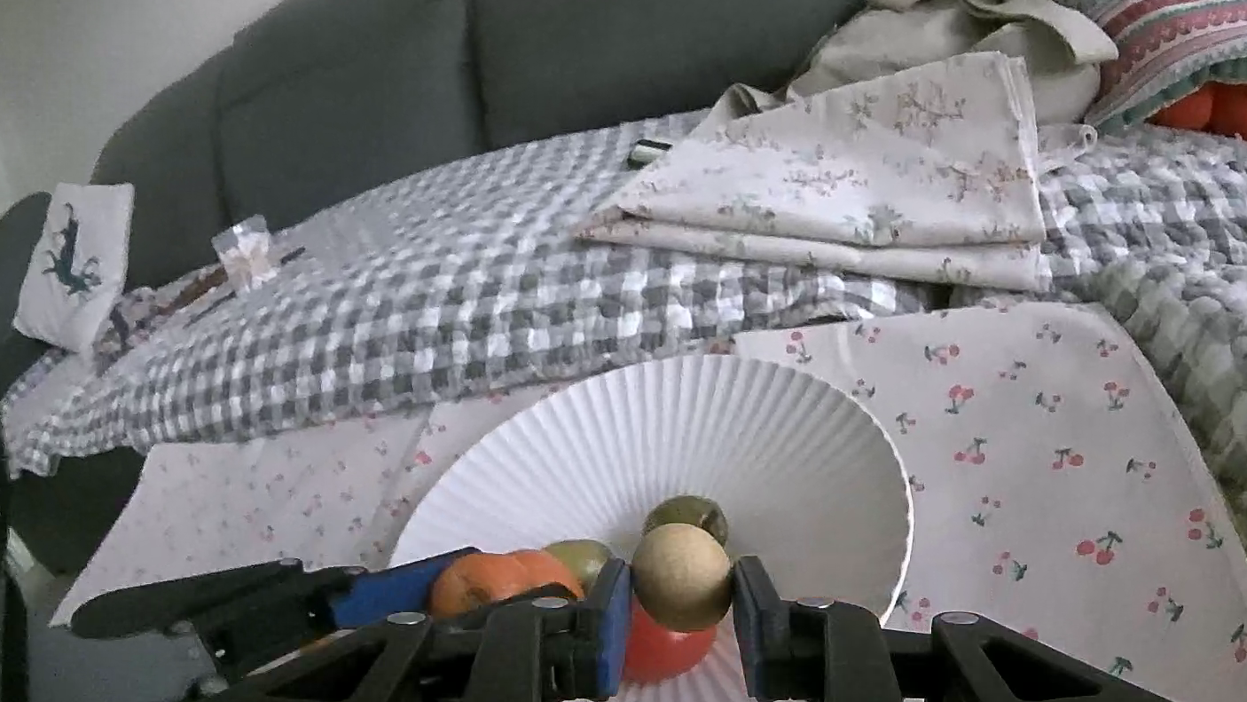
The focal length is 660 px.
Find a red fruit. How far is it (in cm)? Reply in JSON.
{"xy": [655, 652], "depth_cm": 21.0}
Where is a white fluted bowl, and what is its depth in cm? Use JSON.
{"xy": [808, 484], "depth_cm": 26.7}
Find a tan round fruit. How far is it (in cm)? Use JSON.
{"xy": [680, 563], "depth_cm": 12.5}
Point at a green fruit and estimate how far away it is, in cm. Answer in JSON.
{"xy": [576, 552], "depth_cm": 25.7}
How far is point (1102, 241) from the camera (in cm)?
33.7
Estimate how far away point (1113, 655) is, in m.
0.18
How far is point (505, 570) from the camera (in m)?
0.21
